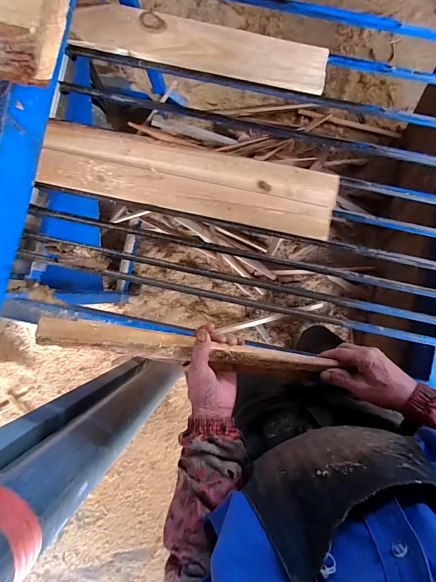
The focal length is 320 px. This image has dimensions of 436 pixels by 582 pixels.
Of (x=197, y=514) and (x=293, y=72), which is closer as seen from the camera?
(x=197, y=514)

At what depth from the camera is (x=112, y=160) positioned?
1.721 feet

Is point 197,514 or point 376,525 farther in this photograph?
point 197,514

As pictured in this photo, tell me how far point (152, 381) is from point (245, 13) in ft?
5.311

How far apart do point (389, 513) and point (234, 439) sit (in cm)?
24.4

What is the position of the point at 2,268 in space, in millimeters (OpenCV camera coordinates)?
(-303, -33, 467)

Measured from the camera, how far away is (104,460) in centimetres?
54.0

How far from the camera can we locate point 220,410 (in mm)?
464

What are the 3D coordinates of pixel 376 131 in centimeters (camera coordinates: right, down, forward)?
(71.6, -72.1, 140.3)

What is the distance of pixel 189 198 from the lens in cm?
51.7

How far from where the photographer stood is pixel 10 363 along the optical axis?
1372 millimetres

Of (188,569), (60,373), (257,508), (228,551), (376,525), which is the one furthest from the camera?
(60,373)

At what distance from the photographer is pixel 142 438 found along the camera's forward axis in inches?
55.55

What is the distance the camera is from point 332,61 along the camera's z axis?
21.06 inches

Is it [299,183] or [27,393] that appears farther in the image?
[27,393]

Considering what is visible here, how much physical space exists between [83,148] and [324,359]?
507 mm

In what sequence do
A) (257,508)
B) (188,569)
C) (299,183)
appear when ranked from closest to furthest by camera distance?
1. (257,508)
2. (188,569)
3. (299,183)

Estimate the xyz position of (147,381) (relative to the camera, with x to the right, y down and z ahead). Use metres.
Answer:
(-0.181, 0.234, 0.841)

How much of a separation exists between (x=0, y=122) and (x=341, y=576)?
1.871ft

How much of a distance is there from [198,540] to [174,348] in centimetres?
23.1

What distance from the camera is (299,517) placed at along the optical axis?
10.60 inches

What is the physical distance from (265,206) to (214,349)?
0.793 ft

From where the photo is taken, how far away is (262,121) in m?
1.319
